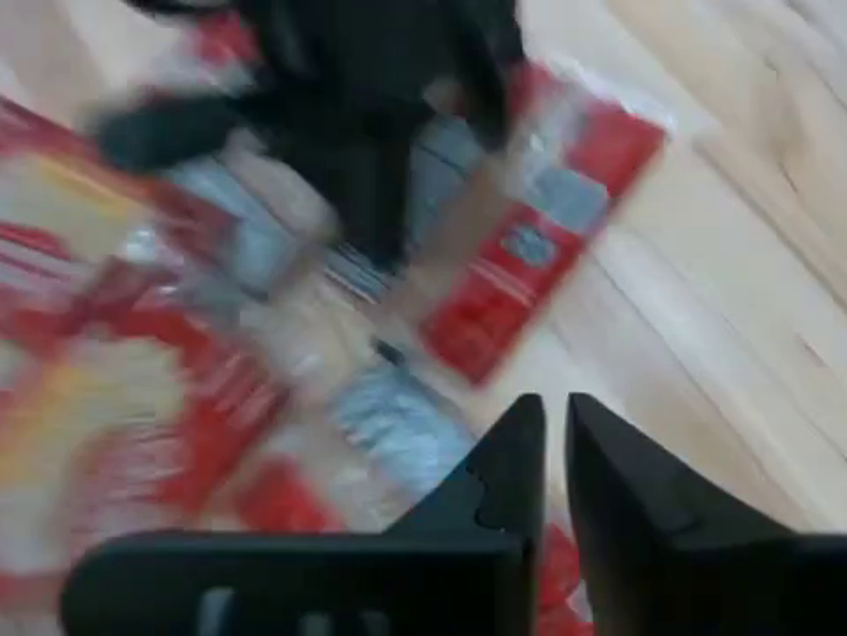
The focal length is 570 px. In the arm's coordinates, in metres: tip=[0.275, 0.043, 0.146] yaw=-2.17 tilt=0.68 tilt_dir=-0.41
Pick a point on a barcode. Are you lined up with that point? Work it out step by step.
Barcode: pixel (570, 200)
Spot straight below the gripper: (572, 462)
Gap right in the picture ≈ 0.003 m
Gap up in the picture ≈ 0.120 m
Picture right, in the arm's axes = (cos(yaw), sin(yaw)) = (cos(-2.17), sin(-2.17)) = (-0.564, -0.826)
Picture up, in the arm's axes = (-sin(yaw), cos(yaw)) = (0.826, -0.564)
Move = gap right × picture right + gap up × picture up = 0.003 × (-0.564, -0.826) + 0.120 × (0.826, -0.564) = (0.097, -0.070) m
Target = tip + move = (0.275, 0.043) + (0.097, -0.070) = (0.372, -0.027) m
Distance to move = √(0.097² + (-0.070)²) = 0.120 m
Lined up (within 0.02 m)? 0.120 ≥ 0.02, so no
